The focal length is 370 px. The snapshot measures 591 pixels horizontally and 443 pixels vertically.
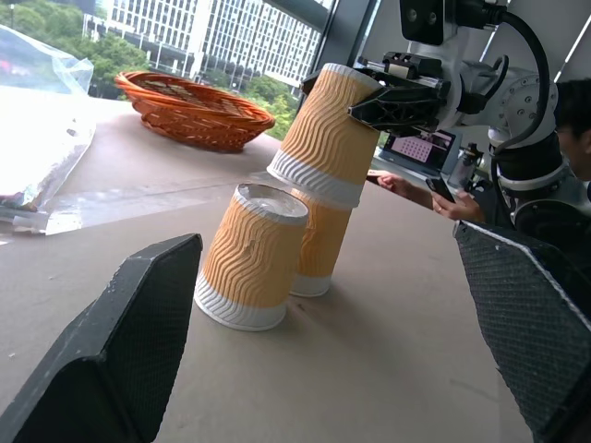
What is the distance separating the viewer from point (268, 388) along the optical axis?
206mm

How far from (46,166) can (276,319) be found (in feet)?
0.82

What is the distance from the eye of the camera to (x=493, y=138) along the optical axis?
0.37 metres

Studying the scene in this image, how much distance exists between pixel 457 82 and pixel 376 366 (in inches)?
9.04

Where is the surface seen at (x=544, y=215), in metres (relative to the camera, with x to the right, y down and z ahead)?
(0.252, -0.008, 0.367)

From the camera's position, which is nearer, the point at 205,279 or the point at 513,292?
the point at 513,292

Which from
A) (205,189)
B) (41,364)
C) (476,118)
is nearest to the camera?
(41,364)

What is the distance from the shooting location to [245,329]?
0.807ft

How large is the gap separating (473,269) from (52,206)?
0.32m

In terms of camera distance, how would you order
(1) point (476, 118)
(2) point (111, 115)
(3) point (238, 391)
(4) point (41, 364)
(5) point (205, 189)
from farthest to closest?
(2) point (111, 115) > (5) point (205, 189) > (1) point (476, 118) > (3) point (238, 391) > (4) point (41, 364)

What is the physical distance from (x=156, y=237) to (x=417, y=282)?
0.907ft

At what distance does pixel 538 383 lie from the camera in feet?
0.22

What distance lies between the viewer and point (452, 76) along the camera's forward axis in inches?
11.40

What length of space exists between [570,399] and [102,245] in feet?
0.95

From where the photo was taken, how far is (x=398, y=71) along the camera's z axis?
0.29 meters

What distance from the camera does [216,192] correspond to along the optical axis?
452 millimetres

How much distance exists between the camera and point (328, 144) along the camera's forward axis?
0.27 meters

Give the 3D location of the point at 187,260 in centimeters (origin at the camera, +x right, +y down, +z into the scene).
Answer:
(-2.7, 0.9, 9.0)

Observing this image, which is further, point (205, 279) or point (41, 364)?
point (205, 279)

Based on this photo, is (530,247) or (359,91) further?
(359,91)

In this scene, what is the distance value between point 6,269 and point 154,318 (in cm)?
20.8

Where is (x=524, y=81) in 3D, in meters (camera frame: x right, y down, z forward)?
(0.208, -0.130, 0.330)

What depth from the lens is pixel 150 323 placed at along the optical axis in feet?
0.23
